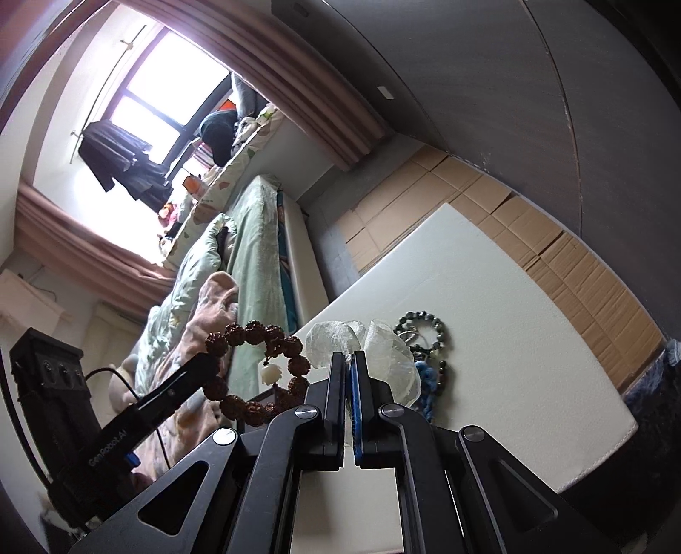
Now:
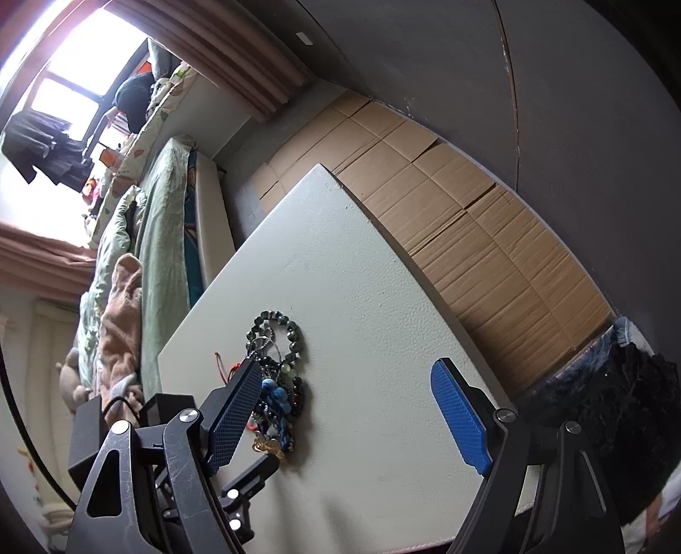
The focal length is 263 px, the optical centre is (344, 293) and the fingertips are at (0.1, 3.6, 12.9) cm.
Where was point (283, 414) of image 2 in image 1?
[430, 391]
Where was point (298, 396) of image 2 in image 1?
[442, 376]
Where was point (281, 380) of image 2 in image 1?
[426, 365]
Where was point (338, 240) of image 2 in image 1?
[472, 261]
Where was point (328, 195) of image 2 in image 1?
[458, 227]
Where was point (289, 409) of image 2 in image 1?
[435, 387]
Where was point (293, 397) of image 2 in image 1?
[438, 377]
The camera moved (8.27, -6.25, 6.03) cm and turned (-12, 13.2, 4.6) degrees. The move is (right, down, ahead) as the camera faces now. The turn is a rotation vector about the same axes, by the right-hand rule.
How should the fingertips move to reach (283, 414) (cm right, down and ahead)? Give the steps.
In image 1: (430, 391)
Lens distortion: small
Without the rotation = (430, 391) rotated by (12, -13.2, -4.6) degrees = (369, 325)
Parallax in y = 325 - 414 = -89 px
Pixels from centre = 325 - 293 = 32 px
Depth = (focal length · move down - pixels from centre · move ahead) / parallax = (263 · (-6.25) - 32 · 6.03) / (-89) = (-1643.75 - 192.96) / (-89) = -1836.71 / (-89) = 20.6 cm
Right of the camera ≈ -5.2 cm
Down from the camera ≈ 10.4 cm
From the fingertips = (right, down, depth) - fingertips = (-5.2, 10.4, 20.6) - (0.1, 3.6, 12.9) = (-5.3, 6.8, 7.7) cm
Would the fingertips close on that exact spot? no
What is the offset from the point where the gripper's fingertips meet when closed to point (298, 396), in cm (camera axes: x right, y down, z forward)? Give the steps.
In image 1: (442, 376)
Lens distortion: small
Without the rotation = (442, 376) rotated by (12, -13.2, -4.6) degrees = (378, 310)
Parallax in y = 310 - 396 = -86 px
Pixels from centre = 310 - 293 = 17 px
Depth = (focal length · move down - pixels from centre · move ahead) / parallax = (263 · (-6.25) - 17 · 6.03) / (-86) = (-1643.75 - 102.51) / (-86) = -1746.26 / (-86) = 20.3 cm
Right of the camera ≈ -3.8 cm
Down from the camera ≈ 8.4 cm
From the fingertips = (right, down, depth) - fingertips = (-3.8, 8.4, 20.3) - (0.1, 3.6, 12.9) = (-3.9, 4.8, 7.4) cm
Would the fingertips close on that exact spot? no
